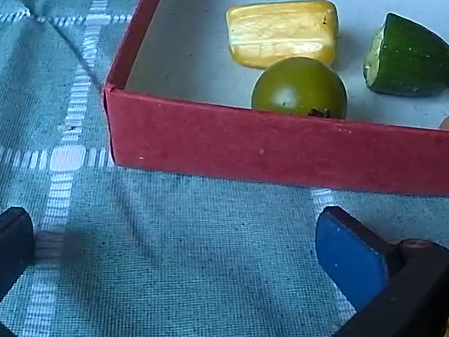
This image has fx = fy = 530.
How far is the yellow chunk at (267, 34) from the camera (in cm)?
22.9
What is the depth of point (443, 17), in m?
0.27
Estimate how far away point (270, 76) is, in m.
0.18
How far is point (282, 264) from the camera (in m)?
0.15
